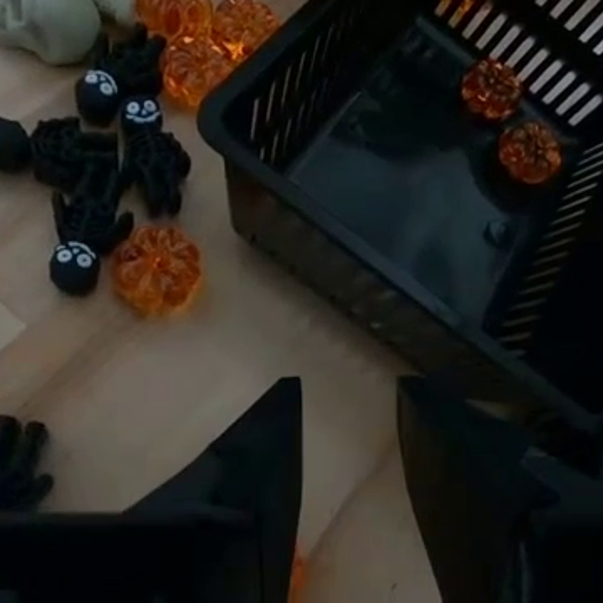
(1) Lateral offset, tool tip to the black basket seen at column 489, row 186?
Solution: 57 mm to the right
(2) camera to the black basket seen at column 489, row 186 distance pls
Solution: 202 mm
